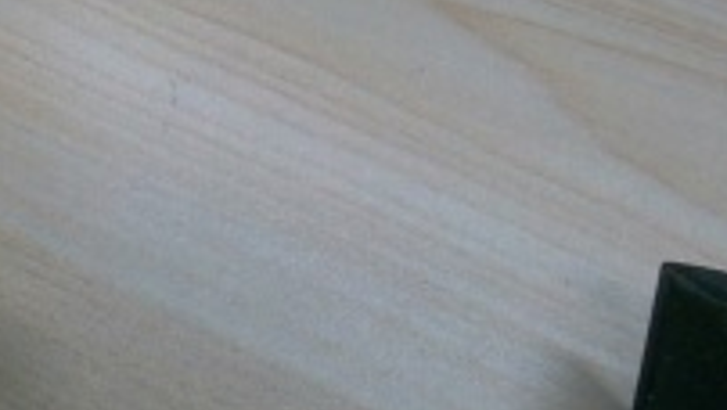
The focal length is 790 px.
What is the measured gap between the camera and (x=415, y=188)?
11.9 centimetres

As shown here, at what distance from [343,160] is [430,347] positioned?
0.102 ft

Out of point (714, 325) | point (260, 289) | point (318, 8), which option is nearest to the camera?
point (714, 325)

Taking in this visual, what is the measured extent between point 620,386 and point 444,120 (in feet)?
0.150

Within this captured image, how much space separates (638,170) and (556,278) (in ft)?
0.079

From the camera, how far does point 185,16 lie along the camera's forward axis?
129mm

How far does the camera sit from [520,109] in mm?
130

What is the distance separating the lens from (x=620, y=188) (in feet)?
0.411

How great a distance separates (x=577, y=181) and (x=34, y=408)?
0.277 feet

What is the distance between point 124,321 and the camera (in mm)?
101

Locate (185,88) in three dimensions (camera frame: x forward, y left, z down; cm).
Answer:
(12.2, 2.8, -1.8)

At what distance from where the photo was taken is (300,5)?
0.134 meters

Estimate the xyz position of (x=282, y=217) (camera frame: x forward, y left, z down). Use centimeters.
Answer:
(11.3, 1.2, 0.2)

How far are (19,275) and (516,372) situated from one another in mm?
68

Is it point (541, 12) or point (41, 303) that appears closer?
point (41, 303)

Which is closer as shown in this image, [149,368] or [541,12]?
[149,368]

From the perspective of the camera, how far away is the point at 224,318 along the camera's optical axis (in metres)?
0.104

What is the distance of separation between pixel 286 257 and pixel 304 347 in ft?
0.044

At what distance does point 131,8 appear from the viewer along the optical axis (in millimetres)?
128

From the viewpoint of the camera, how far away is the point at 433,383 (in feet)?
0.343

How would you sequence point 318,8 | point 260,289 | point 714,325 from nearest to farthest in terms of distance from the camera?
point 714,325 → point 260,289 → point 318,8

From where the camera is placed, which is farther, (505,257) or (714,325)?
(505,257)

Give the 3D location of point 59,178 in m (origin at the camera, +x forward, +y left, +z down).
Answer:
(0.110, 0.045, -0.004)
